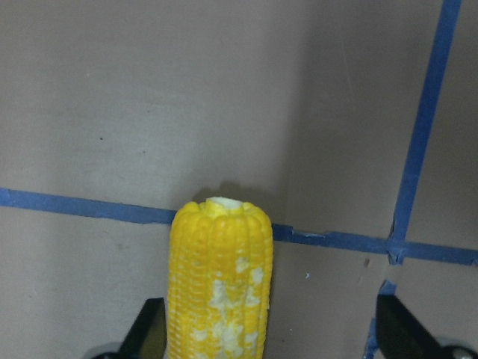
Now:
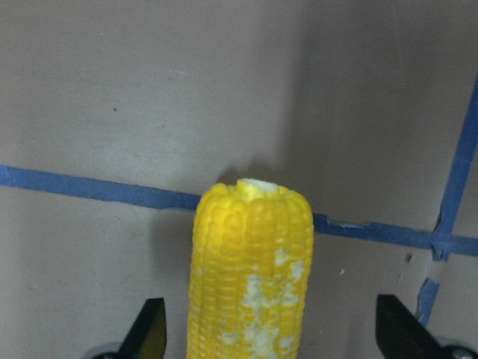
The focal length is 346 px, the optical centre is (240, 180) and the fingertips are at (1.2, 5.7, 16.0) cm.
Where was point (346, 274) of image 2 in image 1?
[311, 278]
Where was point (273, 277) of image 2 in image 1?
[235, 282]
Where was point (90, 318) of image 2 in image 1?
[84, 321]
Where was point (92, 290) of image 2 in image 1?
[85, 296]
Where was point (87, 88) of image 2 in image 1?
[76, 121]
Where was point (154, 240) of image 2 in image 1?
[138, 251]
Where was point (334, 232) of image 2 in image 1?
[298, 241]
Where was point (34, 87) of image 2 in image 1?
[30, 121]
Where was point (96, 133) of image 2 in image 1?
[85, 159]
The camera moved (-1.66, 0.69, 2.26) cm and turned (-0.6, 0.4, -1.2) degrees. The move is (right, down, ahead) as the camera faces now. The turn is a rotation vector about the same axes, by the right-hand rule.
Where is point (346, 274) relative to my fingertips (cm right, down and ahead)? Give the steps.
In image 1: (311, 278)
Lens distortion: small
With the camera's turn undone = (311, 278) rotated by (0.6, -0.4, 1.2) degrees = (306, 275)
Shift in x = 306 − 346 = -40 px
Pixels from centre = 306 − 240 = 66 px
Depth = (focal length × move right − pixels from centre × move ahead) / shift = (346 × (-1.66) − 66 × 2.26) / (-40) = (-574.36 − 149.16) / (-40) = -723.52 / (-40) = 18.1 cm
Right of the camera = (x − centre x) × depth / focal length = (346 − 240) × 18.1 / 346 = 5.5 cm
Down from the camera = (y − centre y) × depth / focal length = (274 − 180) × 18.1 / 346 = 4.9 cm
From the fingertips = (right, down, depth) − fingertips = (5.5, 4.9, 18.1) − (1.2, 5.7, 16.0) = (4.3, -0.8, 2.1) cm
Is that point where the fingertips would close? no
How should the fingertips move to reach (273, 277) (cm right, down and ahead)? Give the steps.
In image 1: (235, 282)
Lens distortion: small
With the camera's turn undone = (235, 282) rotated by (0.6, -0.4, 1.2) degrees = (231, 278)
Shift in x = 231 − 273 = -42 px
Pixels from centre = 231 − 240 = -9 px
Depth = (focal length × move right − pixels from centre × move ahead) / shift = (346 × (-1.66) − (-9) × 2.26) / (-42) = (-574.36 − (-20.34)) / (-42) = -554.02 / (-42) = 13.2 cm
Right of the camera = (x − centre x) × depth / focal length = (273 − 240) × 13.2 / 346 = 1.3 cm
Down from the camera = (y − centre y) × depth / focal length = (277 − 180) × 13.2 / 346 = 3.7 cm
From the fingertips = (right, down, depth) − fingertips = (1.3, 3.7, 13.2) − (1.2, 5.7, 16.0) = (0.1, -2.0, -2.8) cm
Is that point where the fingertips would close? no
